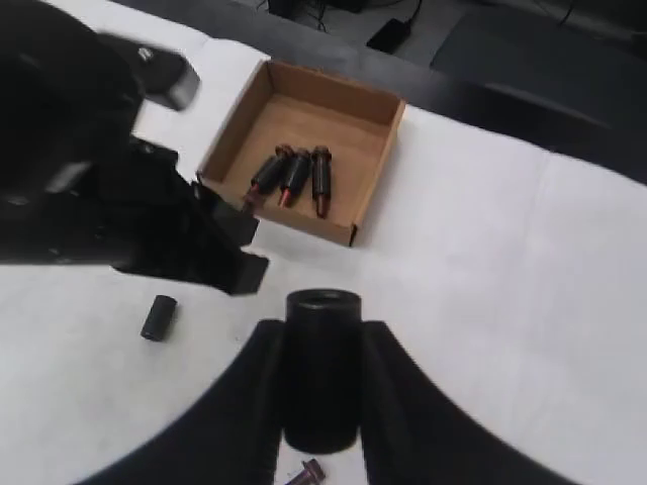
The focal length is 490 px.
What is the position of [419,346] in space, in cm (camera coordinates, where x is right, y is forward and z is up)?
(7.9, 41.2, -10.4)

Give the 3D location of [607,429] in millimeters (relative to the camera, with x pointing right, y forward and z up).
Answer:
(217, 384, -161)

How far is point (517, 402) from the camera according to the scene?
0.392m

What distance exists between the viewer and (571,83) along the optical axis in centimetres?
98.5

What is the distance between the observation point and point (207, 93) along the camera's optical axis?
541 mm

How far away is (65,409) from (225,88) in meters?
0.345

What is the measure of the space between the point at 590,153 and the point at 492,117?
105mm

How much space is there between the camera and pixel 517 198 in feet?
1.602

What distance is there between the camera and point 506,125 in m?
0.538

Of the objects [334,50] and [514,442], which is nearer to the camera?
[514,442]

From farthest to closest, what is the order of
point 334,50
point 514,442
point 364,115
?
point 334,50 > point 364,115 > point 514,442

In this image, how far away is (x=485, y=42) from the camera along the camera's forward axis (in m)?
1.039

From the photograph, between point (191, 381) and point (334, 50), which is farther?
point (334, 50)

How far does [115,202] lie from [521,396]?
336mm

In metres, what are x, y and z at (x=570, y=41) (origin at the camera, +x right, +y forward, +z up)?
(0.519, 1.054, 0.376)

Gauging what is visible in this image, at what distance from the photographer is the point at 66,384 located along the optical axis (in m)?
0.388

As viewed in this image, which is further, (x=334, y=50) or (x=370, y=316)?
(x=334, y=50)

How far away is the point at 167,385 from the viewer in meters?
0.390

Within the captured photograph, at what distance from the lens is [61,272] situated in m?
0.434

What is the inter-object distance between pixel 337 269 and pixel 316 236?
0.037m

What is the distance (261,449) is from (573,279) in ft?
1.433

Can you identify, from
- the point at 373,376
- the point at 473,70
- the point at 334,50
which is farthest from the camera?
the point at 473,70

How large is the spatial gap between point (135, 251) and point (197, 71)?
367 millimetres
